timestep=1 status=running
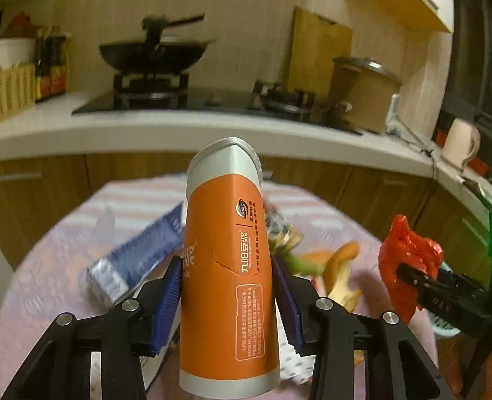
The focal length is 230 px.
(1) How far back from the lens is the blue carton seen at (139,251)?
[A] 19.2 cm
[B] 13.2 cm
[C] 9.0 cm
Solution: A
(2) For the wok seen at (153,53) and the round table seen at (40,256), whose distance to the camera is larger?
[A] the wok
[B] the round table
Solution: A
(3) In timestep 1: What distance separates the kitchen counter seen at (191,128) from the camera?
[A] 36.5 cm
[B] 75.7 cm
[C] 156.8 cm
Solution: A
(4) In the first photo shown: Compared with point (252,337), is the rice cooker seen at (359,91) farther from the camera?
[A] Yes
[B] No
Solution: A
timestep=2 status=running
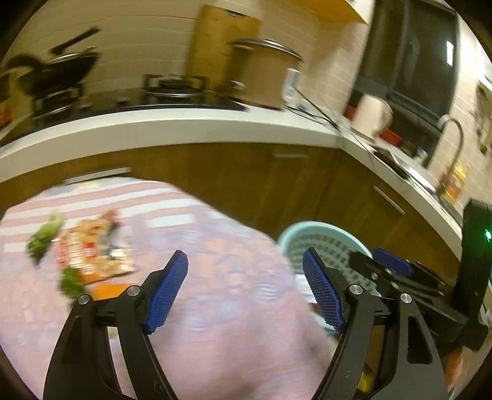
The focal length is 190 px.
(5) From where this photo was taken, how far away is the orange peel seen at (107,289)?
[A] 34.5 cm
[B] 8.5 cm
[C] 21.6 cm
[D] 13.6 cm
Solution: D
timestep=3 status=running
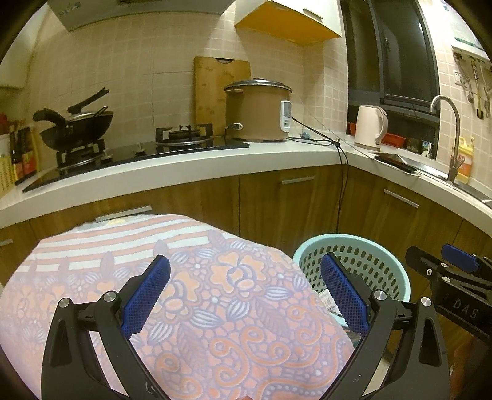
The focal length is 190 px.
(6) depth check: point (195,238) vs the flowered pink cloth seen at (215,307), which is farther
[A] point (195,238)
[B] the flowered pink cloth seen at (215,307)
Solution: A
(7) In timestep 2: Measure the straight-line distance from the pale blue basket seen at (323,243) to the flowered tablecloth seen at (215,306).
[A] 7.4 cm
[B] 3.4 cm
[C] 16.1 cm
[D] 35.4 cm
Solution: D
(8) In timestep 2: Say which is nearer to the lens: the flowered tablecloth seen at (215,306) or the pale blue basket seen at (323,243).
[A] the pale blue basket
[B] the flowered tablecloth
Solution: B
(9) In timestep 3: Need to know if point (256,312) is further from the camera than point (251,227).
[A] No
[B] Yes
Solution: A
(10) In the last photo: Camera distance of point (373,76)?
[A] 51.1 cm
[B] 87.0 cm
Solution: B
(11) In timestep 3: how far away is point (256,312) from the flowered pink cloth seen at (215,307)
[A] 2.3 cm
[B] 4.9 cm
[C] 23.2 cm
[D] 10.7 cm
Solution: B
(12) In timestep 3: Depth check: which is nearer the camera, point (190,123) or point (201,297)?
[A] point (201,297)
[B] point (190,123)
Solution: A
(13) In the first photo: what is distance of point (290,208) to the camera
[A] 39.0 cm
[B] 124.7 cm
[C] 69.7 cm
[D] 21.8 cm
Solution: A
